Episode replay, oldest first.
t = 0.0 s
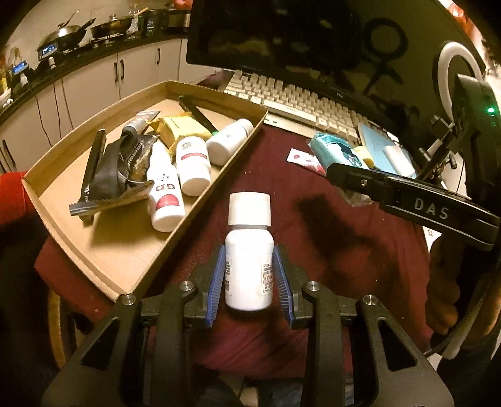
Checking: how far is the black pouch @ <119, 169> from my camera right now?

123 millimetres.

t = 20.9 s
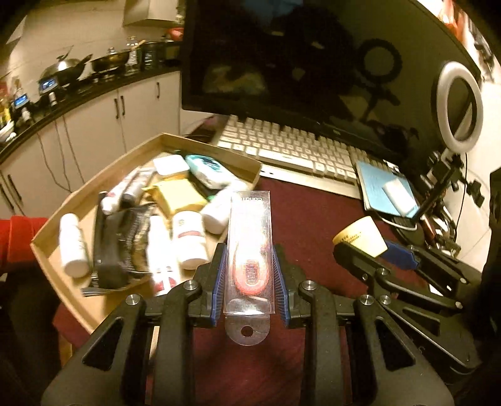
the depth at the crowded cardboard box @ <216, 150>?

304 millimetres.

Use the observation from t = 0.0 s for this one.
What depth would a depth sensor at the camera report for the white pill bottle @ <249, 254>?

106 millimetres.

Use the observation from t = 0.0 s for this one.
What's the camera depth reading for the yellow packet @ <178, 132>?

191 millimetres.

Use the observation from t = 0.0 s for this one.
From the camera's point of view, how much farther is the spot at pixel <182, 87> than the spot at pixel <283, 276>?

195 millimetres.

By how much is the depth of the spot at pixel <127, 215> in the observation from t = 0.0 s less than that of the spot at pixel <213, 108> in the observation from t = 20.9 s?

234 millimetres.

